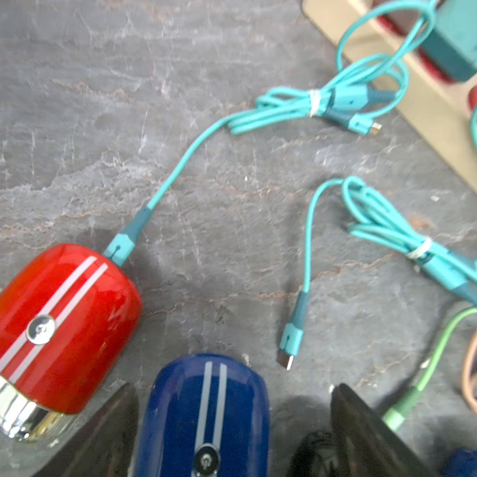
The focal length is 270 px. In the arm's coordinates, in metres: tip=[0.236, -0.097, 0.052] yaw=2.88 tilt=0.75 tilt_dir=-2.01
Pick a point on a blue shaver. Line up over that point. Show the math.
Blue shaver: at (208, 413)
Where the gripper would land: (228, 379)
Gap right in the image ≈ -0.008 m
Gap up in the image ≈ -0.012 m
Image right, in the arm's axes = (cos(yaw), sin(yaw)) = (cos(2.88), sin(2.88)) = (-0.966, 0.259)
Image up, in the arm's axes = (-sin(yaw), cos(yaw)) = (-0.259, -0.966)
Move = gap right · image right + gap up · image up = -0.008 · (-0.966, 0.259) + (-0.012) · (-0.259, -0.966) = (0.011, 0.010) m
Goal = tip + move = (0.236, -0.097) + (0.011, 0.010) = (0.247, -0.087) m
Distance to move = √(0.011² + 0.010²) = 0.015 m
Lined up already (within 0.02 m)? 0.015 < 0.02, so yes
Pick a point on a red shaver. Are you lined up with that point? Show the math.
Red shaver: at (51, 326)
Where the gripper would land: (228, 379)
Gap right in the image ≈ -0.072 m
Gap up in the image ≈ 0.021 m
Image right, in the arm's axes = (cos(yaw), sin(yaw)) = (cos(2.88), sin(2.88)) = (-0.966, 0.259)
Image up, in the arm's axes = (-sin(yaw), cos(yaw)) = (-0.259, -0.966)
Move = gap right · image right + gap up · image up = -0.072 · (-0.966, 0.259) + 0.021 · (-0.259, -0.966) = (0.064, -0.039) m
Goal = tip + move = (0.236, -0.097) + (0.064, -0.039) = (0.300, -0.136) m
Distance to move = √(0.064² + (-0.039)²) = 0.075 m
Lined up (within 0.02 m)? 0.075 ≥ 0.02, so no
